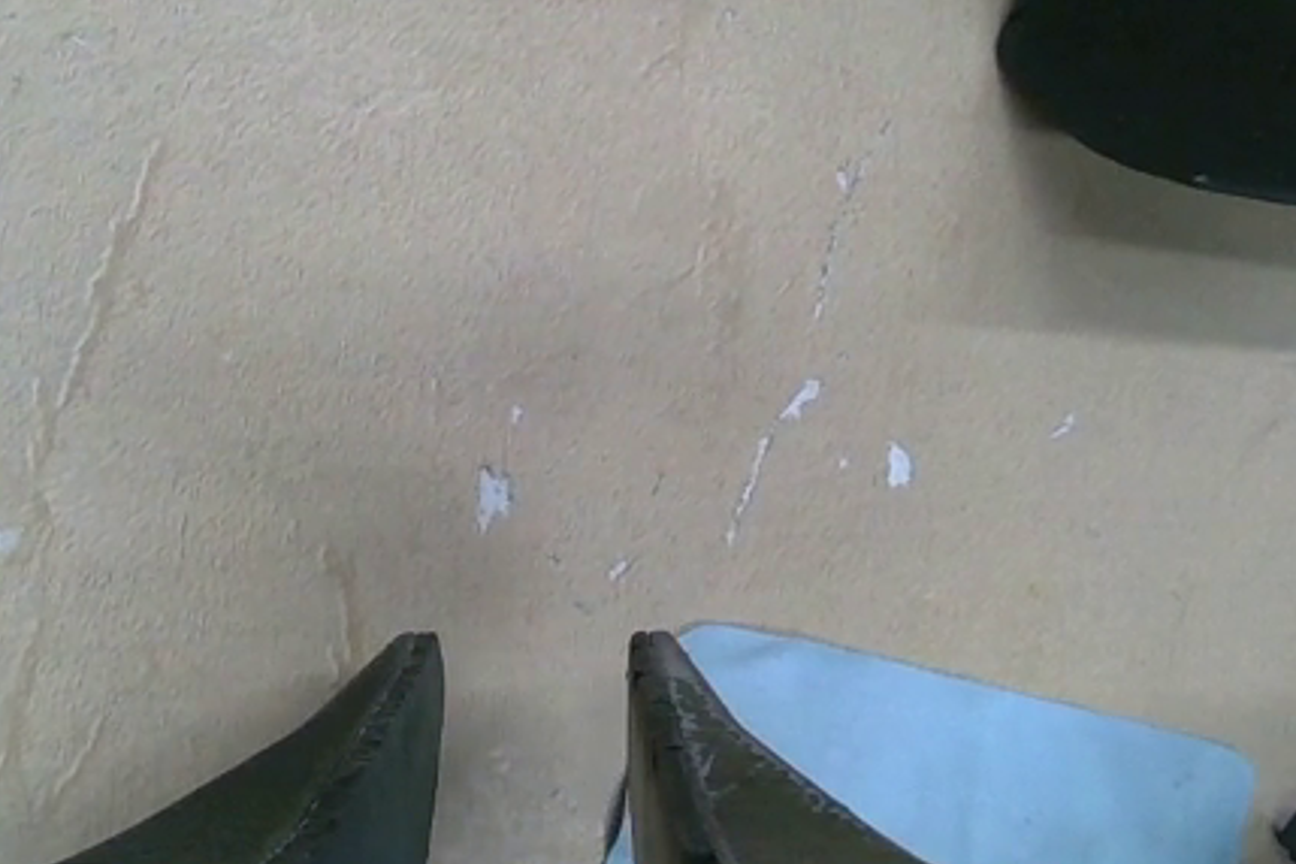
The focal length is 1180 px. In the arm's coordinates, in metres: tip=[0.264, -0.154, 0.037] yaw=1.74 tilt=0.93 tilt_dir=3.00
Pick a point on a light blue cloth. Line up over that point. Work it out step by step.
Light blue cloth: at (1028, 796)
Where the gripper would land: (476, 637)
Offset right in the image ≈ 0.104 m
Offset up in the image ≈ -0.033 m
Image right, in the arm's axes = (cos(yaw), sin(yaw)) = (cos(1.74), sin(1.74)) = (-0.168, 0.986)
Image up, in the arm's axes = (-sin(yaw), cos(yaw)) = (-0.986, -0.168)
Move = offset right * image right + offset up * image up = 0.104 * (-0.168, 0.986) + (-0.033) * (-0.986, -0.168) = (0.015, 0.108) m
New position = tip + move = (0.264, -0.154) + (0.015, 0.108) = (0.279, -0.046) m
Length of the move = sqrt(0.015^2 + 0.108^2) = 0.109 m
Lined up before the move (within 0.02 m)? 0.109 >= 0.02, so no
